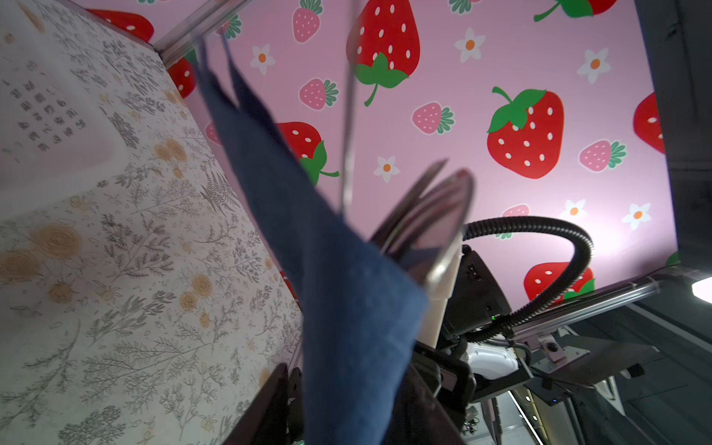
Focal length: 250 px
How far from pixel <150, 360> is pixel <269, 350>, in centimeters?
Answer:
About 23.3cm, straight-line.
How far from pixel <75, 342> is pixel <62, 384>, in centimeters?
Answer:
About 3.6cm, straight-line.
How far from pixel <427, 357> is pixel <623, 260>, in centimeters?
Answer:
About 80.8cm, straight-line.
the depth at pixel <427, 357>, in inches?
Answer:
Its depth is about 6.2in.
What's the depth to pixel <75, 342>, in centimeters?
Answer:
Maybe 24.8cm.
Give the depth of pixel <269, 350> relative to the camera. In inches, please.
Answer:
Roughly 20.0in from the viewpoint.
